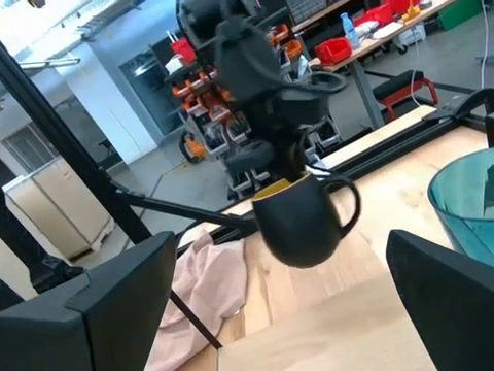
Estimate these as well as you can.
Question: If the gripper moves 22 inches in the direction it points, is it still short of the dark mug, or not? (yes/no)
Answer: no

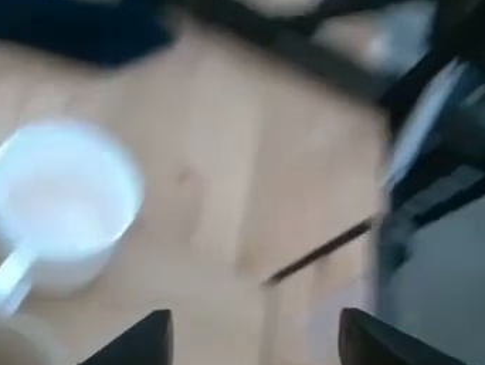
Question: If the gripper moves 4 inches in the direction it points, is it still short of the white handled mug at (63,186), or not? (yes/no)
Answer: yes

